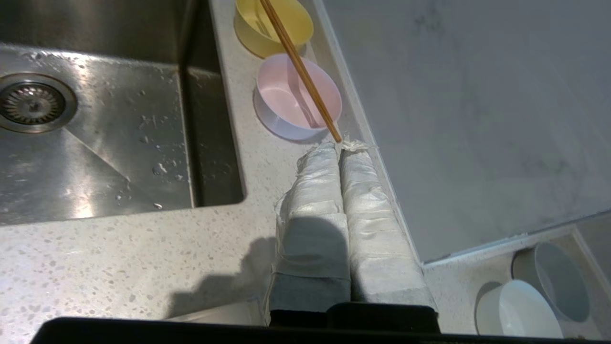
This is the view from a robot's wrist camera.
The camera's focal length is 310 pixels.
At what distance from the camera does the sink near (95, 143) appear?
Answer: I'd estimate 52.4 cm.
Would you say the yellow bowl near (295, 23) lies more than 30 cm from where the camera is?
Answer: yes
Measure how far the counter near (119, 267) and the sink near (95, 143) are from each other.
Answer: Looks like 34.7 cm.
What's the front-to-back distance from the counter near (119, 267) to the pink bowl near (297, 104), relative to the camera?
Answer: Around 17.0 cm, I think.
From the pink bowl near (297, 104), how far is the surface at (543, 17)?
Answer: 28.5 cm or so.
